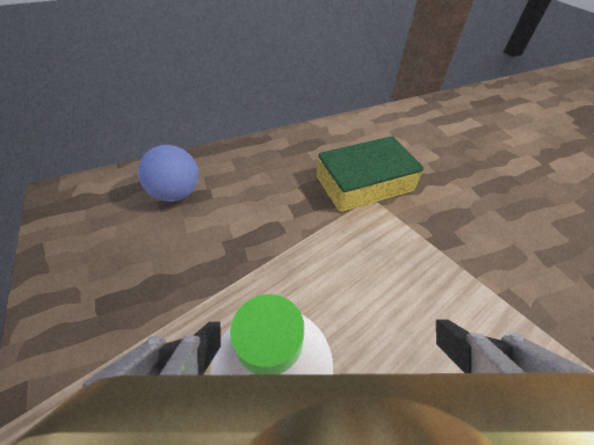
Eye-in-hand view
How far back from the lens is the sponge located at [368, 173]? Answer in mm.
376 mm.

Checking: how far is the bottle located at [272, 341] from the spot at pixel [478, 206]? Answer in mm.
371 mm.

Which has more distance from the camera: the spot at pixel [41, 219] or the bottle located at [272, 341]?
The spot at pixel [41, 219].

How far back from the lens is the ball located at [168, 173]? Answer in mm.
347 mm.

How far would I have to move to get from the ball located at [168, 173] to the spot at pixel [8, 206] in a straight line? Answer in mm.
1589 mm.

